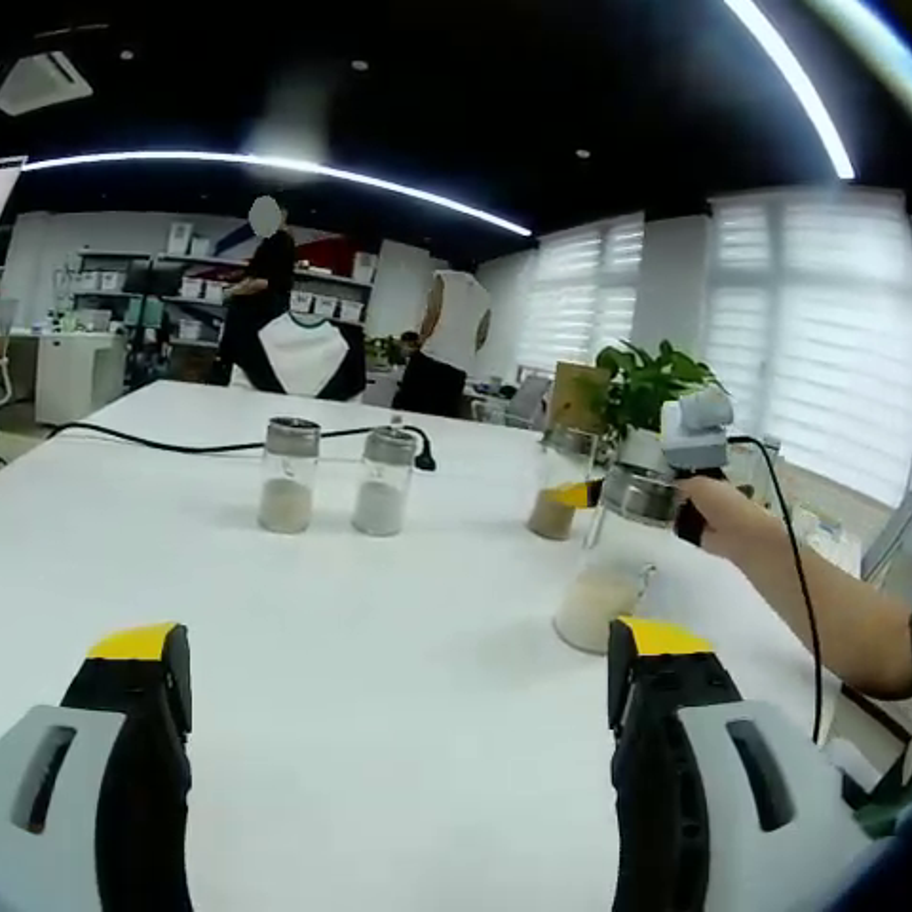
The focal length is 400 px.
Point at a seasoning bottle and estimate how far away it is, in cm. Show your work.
Location: (289, 451)
Endpoints: (265, 473), (314, 478)
Size in pixels = √((314 - 265)² + (478 - 473)²) = 49 px
Physical size ≈ 4.0 cm
Distance = focal length · physical size / size in pixels = 400 · 4.0 / 49 = 32.7 cm
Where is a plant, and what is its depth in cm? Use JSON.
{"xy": [645, 380], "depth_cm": 81.5}
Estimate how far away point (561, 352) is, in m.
3.437
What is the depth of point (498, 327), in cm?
443.0
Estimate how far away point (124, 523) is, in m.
0.259
